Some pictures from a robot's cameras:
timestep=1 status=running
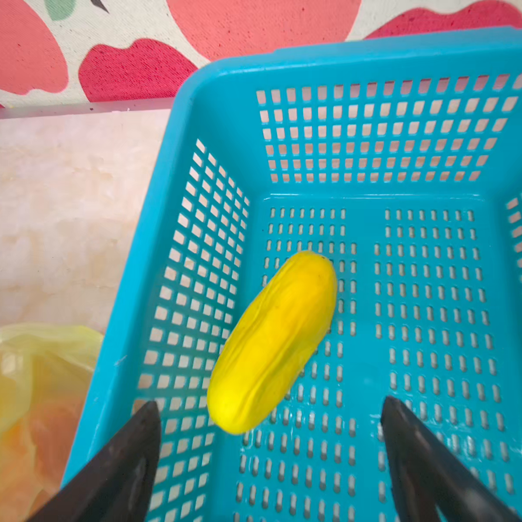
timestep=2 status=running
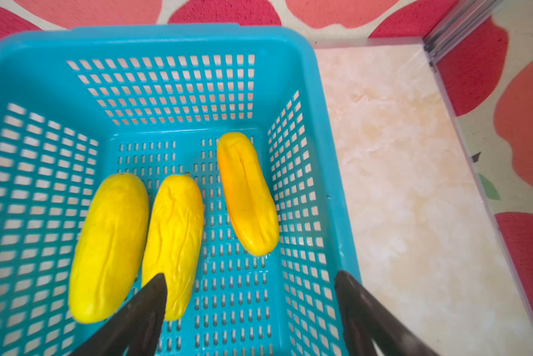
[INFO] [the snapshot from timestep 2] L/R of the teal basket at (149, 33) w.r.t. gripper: left
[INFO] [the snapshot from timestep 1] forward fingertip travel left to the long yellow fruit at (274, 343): 0.069 meters
